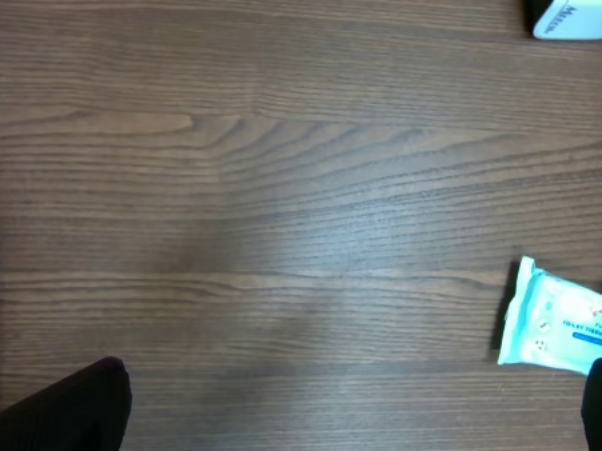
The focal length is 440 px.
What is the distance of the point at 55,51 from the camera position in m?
0.350

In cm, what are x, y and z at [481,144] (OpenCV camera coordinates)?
(15.4, -6.9, 35.6)

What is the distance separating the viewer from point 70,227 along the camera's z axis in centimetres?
33.8

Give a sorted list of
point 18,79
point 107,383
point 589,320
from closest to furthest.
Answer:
1. point 107,383
2. point 589,320
3. point 18,79

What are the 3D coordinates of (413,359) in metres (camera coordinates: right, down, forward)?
(0.090, 0.107, 0.336)

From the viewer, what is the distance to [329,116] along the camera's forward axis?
35.3 centimetres

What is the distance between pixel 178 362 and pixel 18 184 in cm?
17.5

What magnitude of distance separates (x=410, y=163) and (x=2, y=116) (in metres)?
0.311

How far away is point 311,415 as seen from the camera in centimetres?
33.0

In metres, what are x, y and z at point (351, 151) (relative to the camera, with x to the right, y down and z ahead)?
(0.042, -0.060, 0.351)

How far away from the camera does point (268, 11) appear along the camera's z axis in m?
0.360

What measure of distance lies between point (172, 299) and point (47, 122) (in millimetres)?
162

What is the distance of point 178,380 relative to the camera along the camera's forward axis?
1.082 ft

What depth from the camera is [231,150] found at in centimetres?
34.8

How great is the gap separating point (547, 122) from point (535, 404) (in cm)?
24.3

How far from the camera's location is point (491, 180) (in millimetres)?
353

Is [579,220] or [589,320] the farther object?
[579,220]

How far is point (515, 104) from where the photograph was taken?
1.184 feet

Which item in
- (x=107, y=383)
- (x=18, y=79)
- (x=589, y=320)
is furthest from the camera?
(x=18, y=79)

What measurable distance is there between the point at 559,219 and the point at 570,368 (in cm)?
12.5

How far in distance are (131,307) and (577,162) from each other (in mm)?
387

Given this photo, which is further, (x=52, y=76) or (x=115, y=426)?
(x=52, y=76)

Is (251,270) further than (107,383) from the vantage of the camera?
Yes
